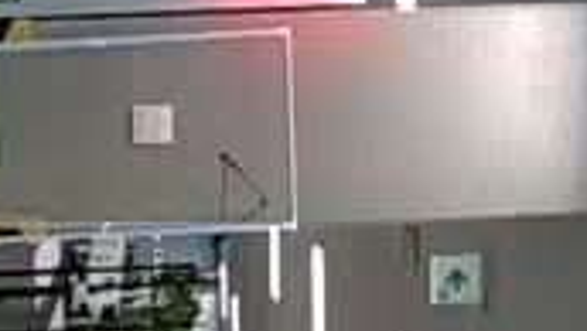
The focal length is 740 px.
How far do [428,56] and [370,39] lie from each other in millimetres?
196

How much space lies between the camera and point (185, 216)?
2.391 metres

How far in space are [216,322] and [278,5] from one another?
508.4 cm

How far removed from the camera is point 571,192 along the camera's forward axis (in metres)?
2.627

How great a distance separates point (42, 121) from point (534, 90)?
5.218ft

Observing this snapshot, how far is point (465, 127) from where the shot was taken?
2534 mm

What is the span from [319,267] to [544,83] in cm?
390.4

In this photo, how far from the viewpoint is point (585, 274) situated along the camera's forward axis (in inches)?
114.48

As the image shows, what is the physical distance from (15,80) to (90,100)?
250 mm

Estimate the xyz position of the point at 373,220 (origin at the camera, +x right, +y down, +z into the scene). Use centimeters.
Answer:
(24.7, 17.6, 251.7)

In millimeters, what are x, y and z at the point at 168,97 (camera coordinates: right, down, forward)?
(-402, -219, 2339)

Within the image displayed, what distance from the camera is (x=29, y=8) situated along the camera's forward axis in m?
2.268

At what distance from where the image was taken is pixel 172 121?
7.708ft

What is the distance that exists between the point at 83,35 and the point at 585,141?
5.468 feet

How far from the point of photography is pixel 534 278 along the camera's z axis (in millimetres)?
3264

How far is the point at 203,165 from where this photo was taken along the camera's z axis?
7.814 ft

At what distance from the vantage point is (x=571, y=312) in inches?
118.23

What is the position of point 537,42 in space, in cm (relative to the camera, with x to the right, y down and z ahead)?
(76.6, -39.9, 254.5)
